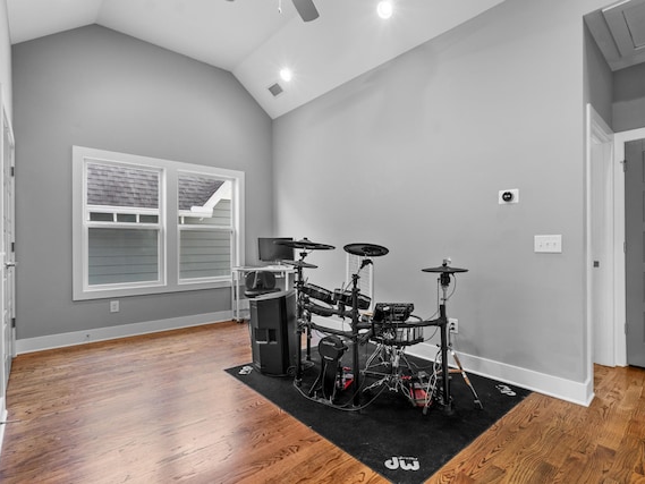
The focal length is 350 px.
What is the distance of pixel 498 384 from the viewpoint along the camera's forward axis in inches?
110

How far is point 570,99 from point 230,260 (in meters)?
4.41

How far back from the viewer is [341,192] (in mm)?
4405

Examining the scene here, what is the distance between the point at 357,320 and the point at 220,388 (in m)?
1.27

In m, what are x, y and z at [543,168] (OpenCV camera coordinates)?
(1.69, -0.56, 2.68)

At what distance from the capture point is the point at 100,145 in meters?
4.10

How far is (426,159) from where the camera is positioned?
11.3 ft

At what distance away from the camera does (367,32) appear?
3.67 m

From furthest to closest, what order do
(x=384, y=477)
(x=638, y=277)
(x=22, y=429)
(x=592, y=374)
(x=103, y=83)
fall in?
(x=103, y=83) > (x=638, y=277) > (x=592, y=374) > (x=22, y=429) > (x=384, y=477)

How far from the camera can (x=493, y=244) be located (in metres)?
2.96

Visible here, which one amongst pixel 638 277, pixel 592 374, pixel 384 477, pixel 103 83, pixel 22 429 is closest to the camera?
pixel 384 477

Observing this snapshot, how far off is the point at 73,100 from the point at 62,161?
2.29 ft

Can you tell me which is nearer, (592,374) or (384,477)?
(384,477)

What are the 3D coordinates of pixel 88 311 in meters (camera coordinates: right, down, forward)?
(-2.67, 0.79, 4.03)

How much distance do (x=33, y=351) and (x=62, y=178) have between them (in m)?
1.85

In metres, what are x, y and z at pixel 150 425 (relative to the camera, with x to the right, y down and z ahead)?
(-1.08, 1.16, 2.22)

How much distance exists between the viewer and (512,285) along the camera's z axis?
9.35ft

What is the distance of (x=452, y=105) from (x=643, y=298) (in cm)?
242

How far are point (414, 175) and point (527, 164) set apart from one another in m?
1.05

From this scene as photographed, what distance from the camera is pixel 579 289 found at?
2520mm

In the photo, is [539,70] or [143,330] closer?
[539,70]

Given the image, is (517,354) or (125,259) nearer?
(517,354)

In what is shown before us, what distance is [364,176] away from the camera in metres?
4.09
